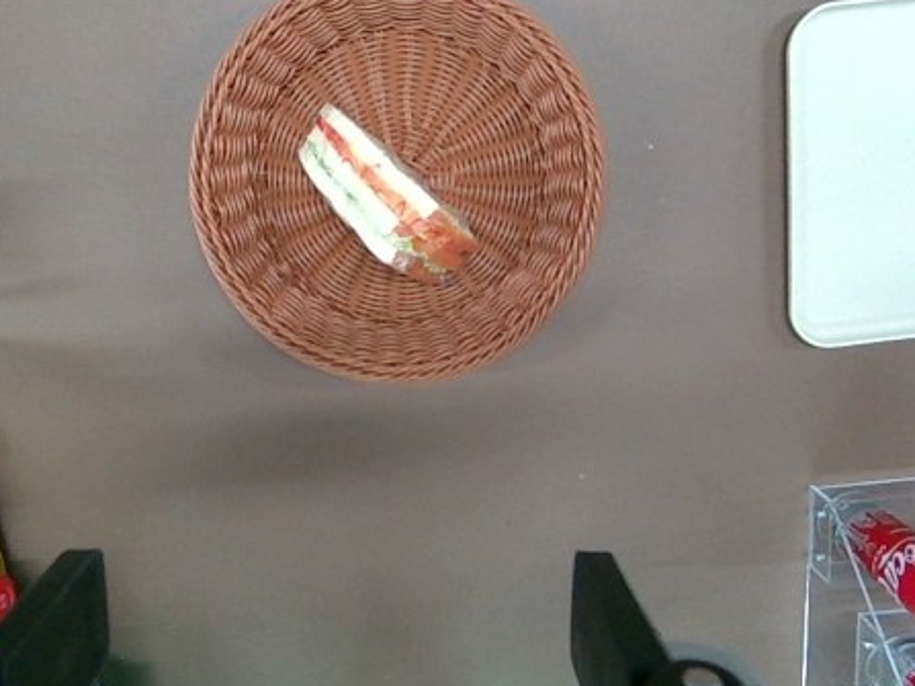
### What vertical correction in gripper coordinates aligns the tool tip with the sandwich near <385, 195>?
Up 7 centimeters

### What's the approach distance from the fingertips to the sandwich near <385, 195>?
36 centimeters

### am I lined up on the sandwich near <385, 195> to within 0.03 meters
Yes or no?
No

